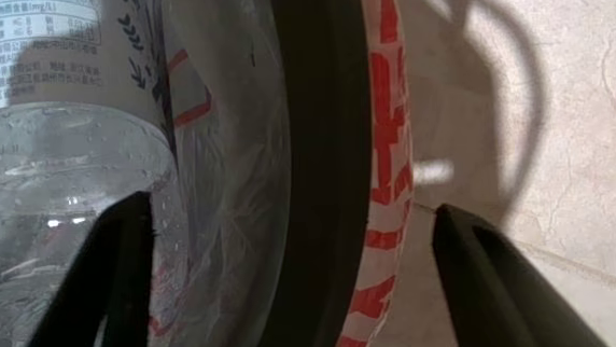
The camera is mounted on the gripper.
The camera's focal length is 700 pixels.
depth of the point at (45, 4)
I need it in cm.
16.4 centimeters
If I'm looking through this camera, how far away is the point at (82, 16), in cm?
16.6 centimeters
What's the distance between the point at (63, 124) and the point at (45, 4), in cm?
2.9 centimeters
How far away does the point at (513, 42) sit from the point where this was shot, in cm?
39.6 centimeters
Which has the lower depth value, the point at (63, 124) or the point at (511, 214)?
the point at (63, 124)
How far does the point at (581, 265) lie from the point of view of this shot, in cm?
46.4 centimeters
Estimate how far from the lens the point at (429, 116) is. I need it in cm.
41.5 centimeters
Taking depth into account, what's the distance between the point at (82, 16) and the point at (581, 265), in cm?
39.0 centimeters
